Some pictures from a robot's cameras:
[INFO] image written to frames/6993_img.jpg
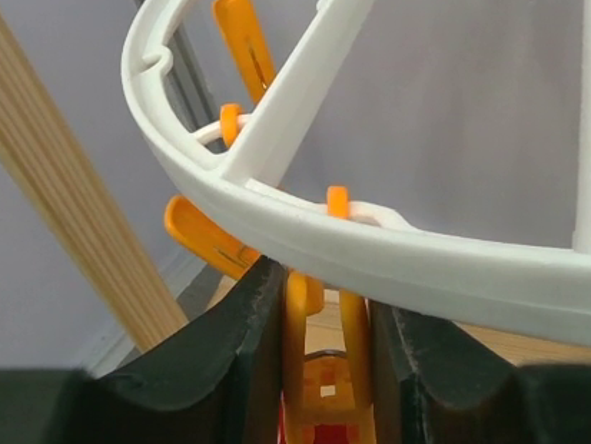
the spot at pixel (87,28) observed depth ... 0.650 m.
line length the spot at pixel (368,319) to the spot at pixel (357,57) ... 0.518 m.
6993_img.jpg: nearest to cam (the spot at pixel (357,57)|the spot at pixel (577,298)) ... The spot at pixel (577,298).
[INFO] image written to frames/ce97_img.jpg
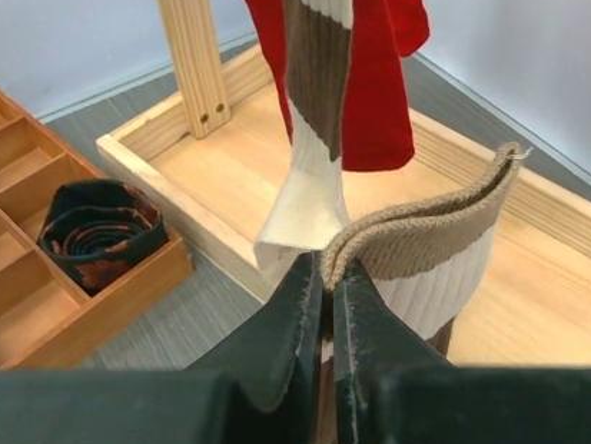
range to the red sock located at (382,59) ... 0.311 m.
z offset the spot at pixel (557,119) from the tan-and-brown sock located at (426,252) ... 0.485 m.
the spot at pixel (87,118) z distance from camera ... 0.726 m.
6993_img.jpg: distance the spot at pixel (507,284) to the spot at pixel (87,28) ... 0.646 m.
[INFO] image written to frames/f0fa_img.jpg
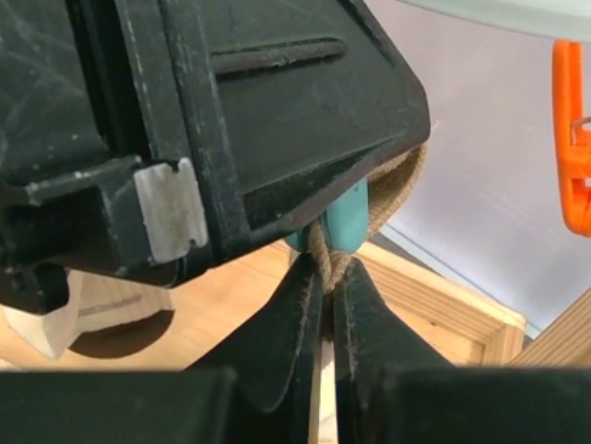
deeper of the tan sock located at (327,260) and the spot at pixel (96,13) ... The tan sock located at (327,260).
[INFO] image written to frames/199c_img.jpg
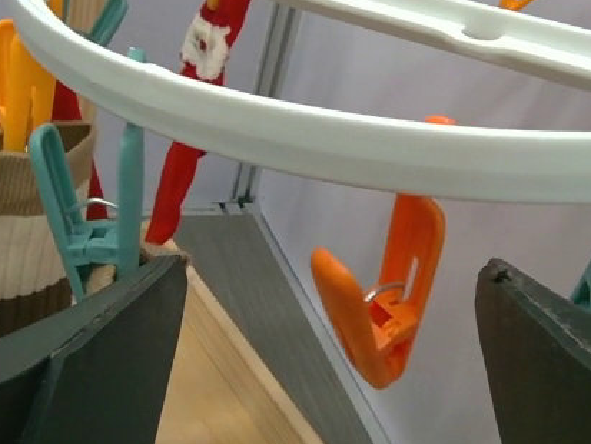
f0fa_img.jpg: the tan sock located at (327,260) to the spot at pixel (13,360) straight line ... 0.400 m.
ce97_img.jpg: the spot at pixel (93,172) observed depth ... 0.593 m.
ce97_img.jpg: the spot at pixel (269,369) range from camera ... 0.083 m.
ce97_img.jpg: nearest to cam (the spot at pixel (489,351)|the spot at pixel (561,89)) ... The spot at pixel (489,351).
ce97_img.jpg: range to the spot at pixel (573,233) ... 0.534 m.
